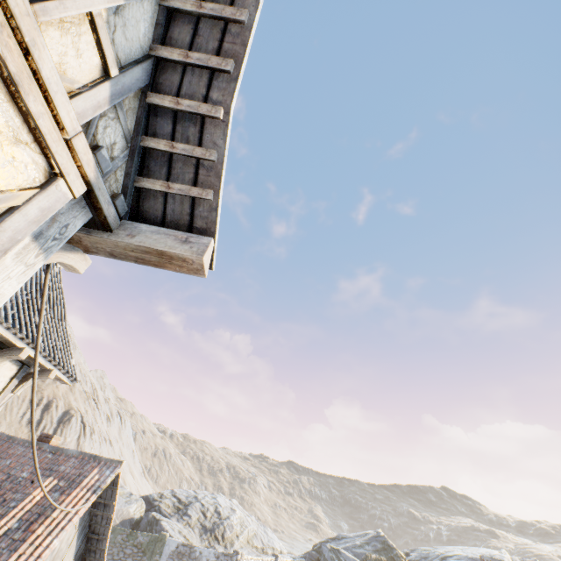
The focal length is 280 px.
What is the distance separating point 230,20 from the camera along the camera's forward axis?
2.38 meters

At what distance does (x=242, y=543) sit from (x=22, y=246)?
38818 mm

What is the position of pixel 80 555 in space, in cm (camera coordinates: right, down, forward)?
(-672, 922, 941)

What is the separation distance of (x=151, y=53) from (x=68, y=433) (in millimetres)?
61341

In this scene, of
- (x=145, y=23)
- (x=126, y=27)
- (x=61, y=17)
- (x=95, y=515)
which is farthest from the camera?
(x=95, y=515)

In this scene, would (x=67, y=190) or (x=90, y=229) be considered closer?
(x=67, y=190)

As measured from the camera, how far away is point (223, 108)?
7.88ft

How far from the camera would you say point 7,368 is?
5098mm

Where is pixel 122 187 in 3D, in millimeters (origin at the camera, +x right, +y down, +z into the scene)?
(-1347, -795, 2389)

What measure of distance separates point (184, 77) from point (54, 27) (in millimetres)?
1014

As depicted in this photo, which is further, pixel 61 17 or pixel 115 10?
pixel 115 10

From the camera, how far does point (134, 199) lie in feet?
8.20

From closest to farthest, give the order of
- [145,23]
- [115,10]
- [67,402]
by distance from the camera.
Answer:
1. [115,10]
2. [145,23]
3. [67,402]

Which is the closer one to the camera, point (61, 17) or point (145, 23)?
point (61, 17)

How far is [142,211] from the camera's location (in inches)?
98.3

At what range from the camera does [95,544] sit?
9547mm

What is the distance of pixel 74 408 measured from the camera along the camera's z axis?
51.7 m

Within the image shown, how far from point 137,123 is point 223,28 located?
1.10 m

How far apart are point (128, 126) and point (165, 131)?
11.2 inches

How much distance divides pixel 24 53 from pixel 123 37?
3.10 ft

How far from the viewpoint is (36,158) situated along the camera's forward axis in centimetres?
164

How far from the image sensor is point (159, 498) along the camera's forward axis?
99.7 ft

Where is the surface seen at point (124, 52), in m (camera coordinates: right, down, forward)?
(-1.17, -1.72, 2.11)
